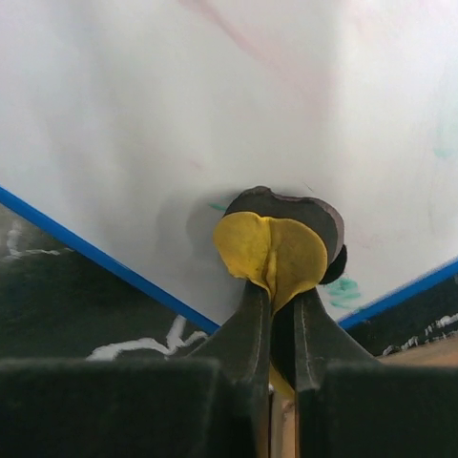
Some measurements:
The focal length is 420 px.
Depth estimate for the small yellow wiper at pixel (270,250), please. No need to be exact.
~0.12 metres

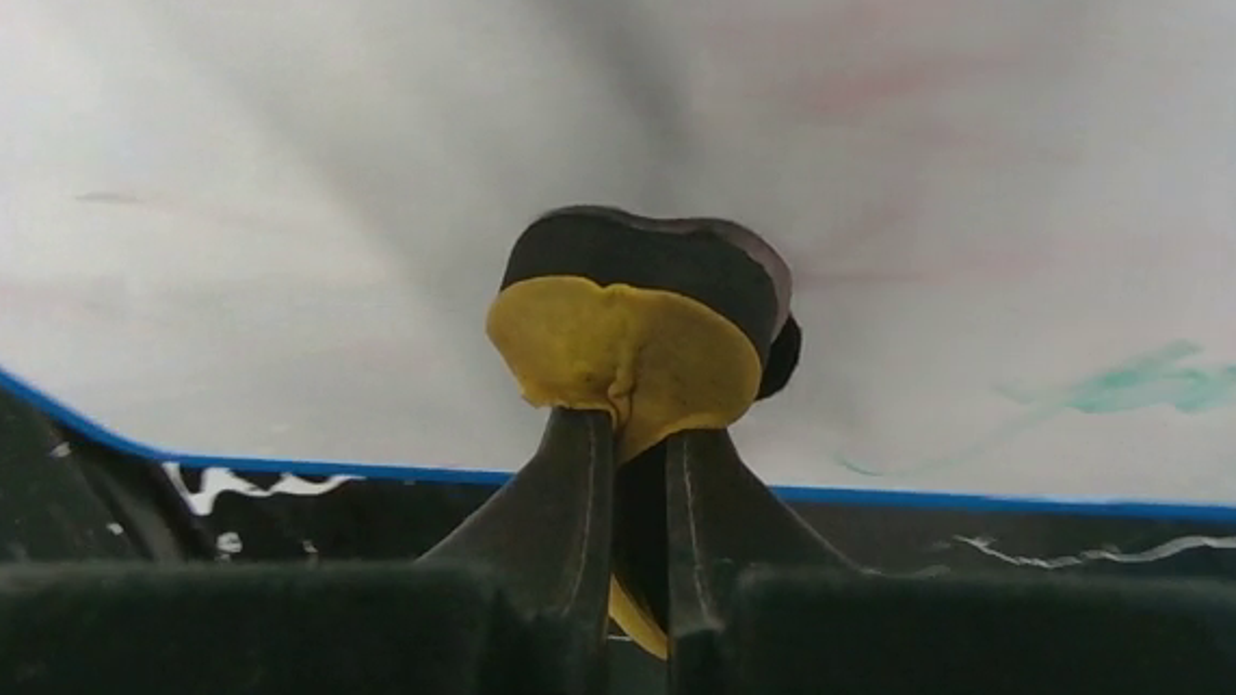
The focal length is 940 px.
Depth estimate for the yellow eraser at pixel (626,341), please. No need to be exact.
~0.11 metres

